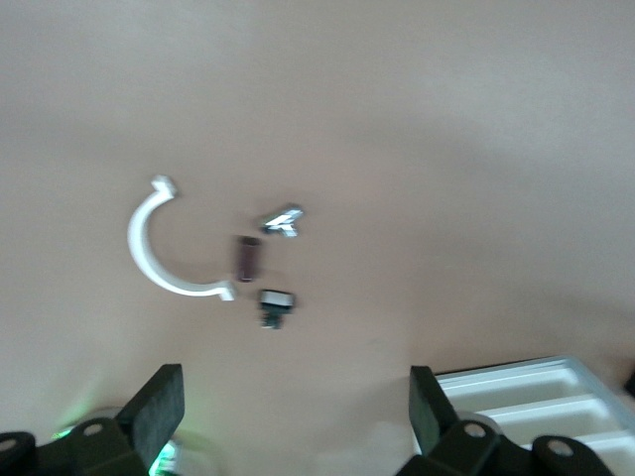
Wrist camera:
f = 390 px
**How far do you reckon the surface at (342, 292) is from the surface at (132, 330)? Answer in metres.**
0.339

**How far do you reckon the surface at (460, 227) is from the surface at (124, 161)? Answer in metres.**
0.472

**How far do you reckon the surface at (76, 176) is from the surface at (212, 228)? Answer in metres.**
0.187

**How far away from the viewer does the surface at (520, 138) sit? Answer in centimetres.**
50.9

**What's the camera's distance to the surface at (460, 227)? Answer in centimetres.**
55.9

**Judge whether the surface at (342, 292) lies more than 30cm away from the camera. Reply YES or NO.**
YES

